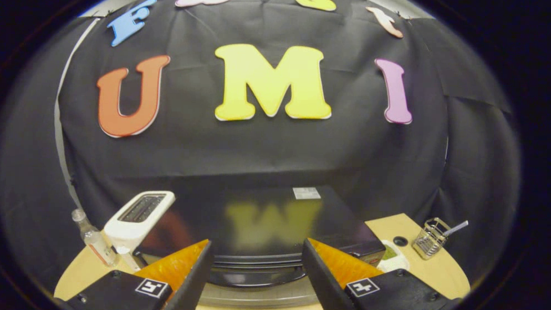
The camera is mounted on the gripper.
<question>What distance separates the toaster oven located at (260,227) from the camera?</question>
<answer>Around 9.0 in.</answer>
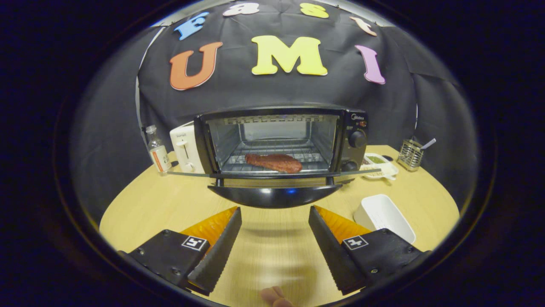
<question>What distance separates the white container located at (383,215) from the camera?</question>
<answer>Around 7.0 in.</answer>
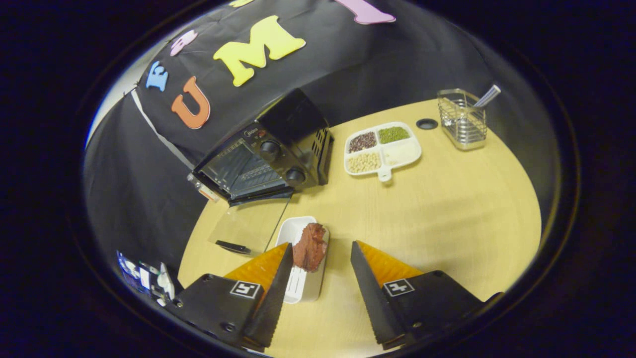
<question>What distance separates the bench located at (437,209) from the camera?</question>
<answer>Around 7.3 in.</answer>
